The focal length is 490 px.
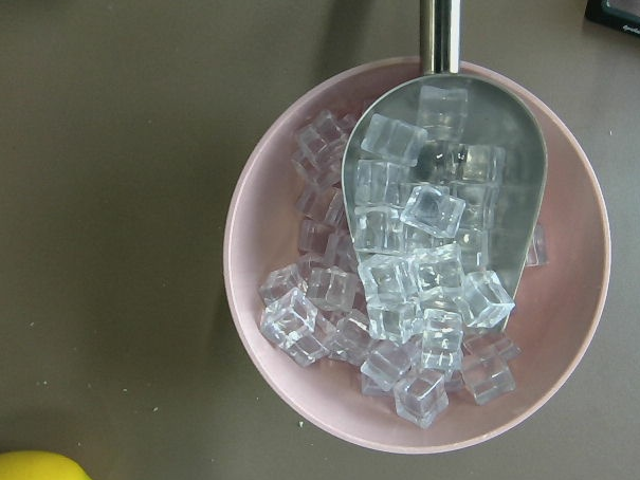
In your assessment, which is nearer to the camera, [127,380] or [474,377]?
[474,377]

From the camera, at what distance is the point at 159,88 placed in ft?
1.07

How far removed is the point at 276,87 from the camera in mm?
334

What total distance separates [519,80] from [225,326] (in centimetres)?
27.2

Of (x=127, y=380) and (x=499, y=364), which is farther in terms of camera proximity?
(x=127, y=380)

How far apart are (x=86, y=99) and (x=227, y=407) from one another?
0.23 m

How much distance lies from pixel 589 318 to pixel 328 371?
14.6 cm

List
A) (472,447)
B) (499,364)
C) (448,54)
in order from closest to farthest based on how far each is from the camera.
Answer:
(448,54)
(499,364)
(472,447)

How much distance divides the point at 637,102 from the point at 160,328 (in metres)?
0.38

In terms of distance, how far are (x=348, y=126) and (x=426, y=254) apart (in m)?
0.08

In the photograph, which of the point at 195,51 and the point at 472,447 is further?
the point at 472,447

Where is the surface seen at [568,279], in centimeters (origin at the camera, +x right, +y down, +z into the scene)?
(14.2, 2.3, 27.9)

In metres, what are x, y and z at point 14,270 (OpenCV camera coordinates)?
(-0.200, 0.020, 0.321)

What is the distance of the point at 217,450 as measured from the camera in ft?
1.11

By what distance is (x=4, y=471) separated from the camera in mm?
298

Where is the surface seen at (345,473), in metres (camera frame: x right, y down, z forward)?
(0.018, 0.165, 0.346)

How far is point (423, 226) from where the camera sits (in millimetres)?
254

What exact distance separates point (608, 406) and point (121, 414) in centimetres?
35.2

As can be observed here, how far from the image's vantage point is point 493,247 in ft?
0.86

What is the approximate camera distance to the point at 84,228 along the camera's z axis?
324 mm

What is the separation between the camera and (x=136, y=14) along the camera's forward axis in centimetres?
32.4

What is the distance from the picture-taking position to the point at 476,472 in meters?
0.36

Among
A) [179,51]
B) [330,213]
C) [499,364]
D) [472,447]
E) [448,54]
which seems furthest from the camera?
[472,447]
